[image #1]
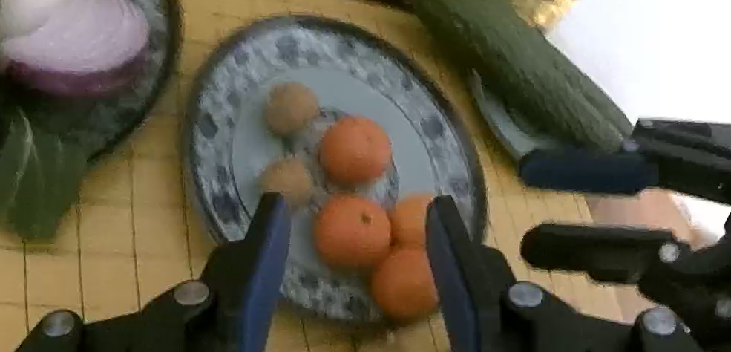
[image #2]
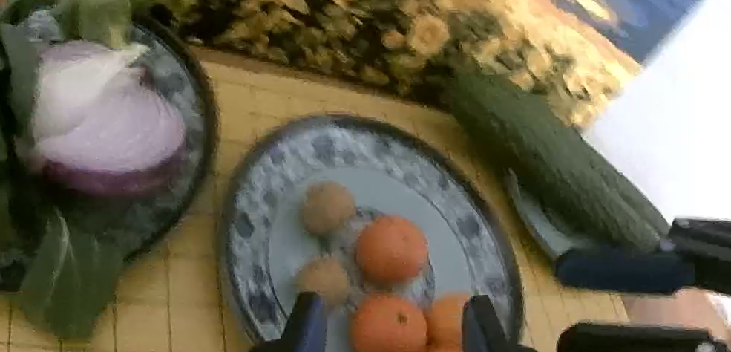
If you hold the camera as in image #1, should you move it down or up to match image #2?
up
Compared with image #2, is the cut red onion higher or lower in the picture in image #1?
higher
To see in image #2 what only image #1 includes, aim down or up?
down
